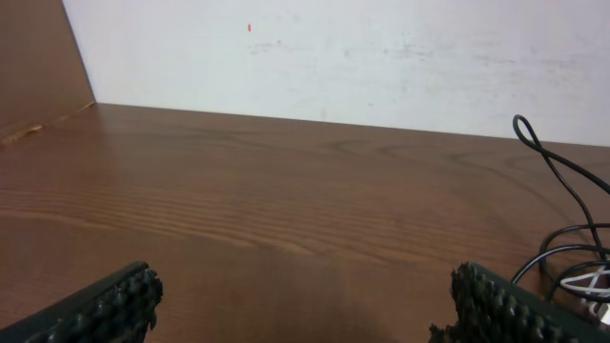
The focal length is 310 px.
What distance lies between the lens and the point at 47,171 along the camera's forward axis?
43.4 centimetres

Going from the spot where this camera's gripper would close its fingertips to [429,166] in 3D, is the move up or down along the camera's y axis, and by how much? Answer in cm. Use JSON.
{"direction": "up", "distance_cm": 4.2}

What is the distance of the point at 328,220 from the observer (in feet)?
1.205

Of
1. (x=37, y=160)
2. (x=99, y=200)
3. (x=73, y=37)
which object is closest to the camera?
(x=99, y=200)

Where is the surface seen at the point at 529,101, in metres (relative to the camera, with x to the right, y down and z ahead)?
(0.396, -0.125, 0.548)

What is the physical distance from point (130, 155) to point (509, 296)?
20.70 inches

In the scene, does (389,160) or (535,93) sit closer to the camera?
(389,160)

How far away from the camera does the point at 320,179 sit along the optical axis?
441 mm

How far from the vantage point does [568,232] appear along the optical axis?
36.2 cm

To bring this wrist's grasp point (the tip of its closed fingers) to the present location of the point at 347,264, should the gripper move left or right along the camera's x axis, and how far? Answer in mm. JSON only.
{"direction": "right", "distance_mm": 41}

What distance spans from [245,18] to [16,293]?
1.574 ft

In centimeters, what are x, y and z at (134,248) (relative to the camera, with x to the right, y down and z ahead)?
(-18.0, 8.0, 32.0)

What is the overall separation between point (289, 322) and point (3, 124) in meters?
0.563

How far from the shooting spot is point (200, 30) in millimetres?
552

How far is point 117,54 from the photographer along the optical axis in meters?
0.593

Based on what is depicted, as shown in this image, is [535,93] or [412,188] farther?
[535,93]

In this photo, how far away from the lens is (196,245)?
326 millimetres

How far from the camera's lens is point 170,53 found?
0.580 metres

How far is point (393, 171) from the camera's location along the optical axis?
0.468 meters

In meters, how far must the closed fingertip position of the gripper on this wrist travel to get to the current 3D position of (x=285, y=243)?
0.243

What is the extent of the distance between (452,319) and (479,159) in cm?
32.5

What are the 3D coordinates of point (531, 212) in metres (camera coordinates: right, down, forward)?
(0.286, 0.053, 0.393)

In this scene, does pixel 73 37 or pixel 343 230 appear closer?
pixel 343 230

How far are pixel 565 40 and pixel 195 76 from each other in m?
0.642

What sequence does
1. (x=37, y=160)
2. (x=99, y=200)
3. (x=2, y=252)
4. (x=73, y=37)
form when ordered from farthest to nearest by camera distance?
(x=73, y=37) > (x=37, y=160) > (x=99, y=200) > (x=2, y=252)

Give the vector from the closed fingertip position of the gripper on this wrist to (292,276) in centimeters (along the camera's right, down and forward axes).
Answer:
(-1.4, 6.7, 20.2)

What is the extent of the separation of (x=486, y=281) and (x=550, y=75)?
609 millimetres
